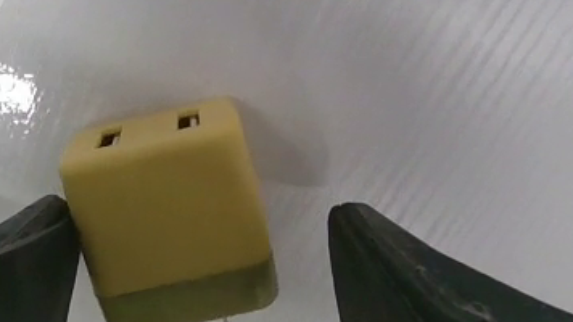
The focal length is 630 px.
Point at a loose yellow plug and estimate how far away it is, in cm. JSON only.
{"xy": [169, 211], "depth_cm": 12.8}
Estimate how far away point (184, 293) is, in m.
0.133
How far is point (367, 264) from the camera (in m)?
0.112
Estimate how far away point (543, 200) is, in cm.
16.8
